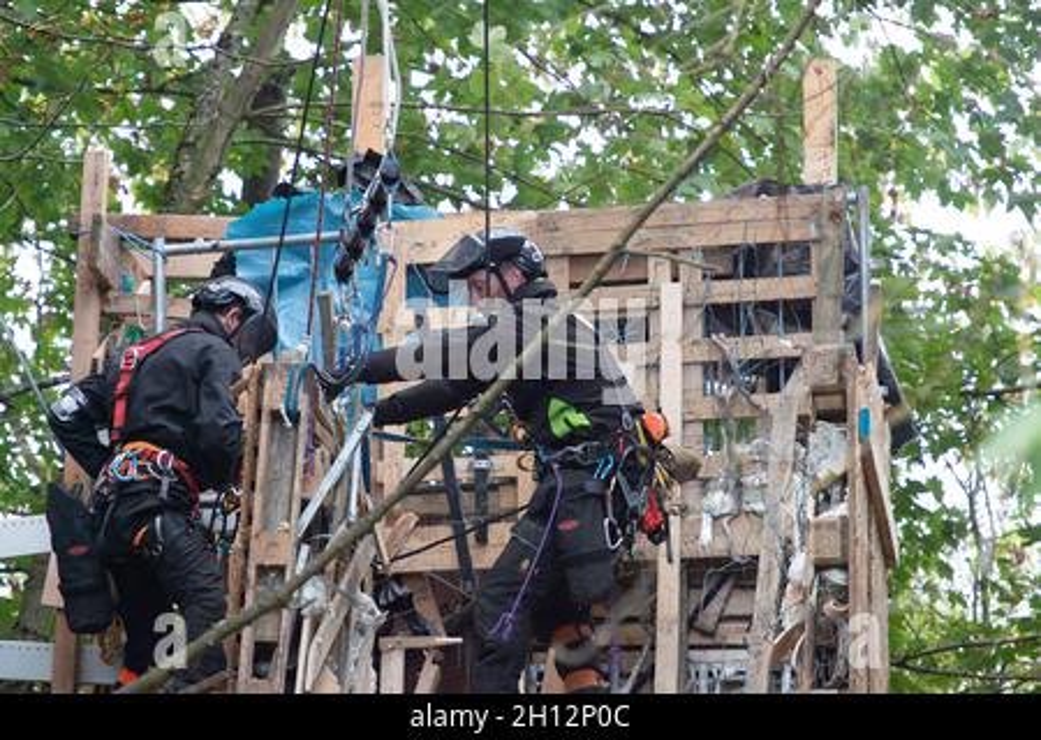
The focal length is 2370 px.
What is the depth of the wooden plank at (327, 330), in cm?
968.8
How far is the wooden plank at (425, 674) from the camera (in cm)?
1033.6
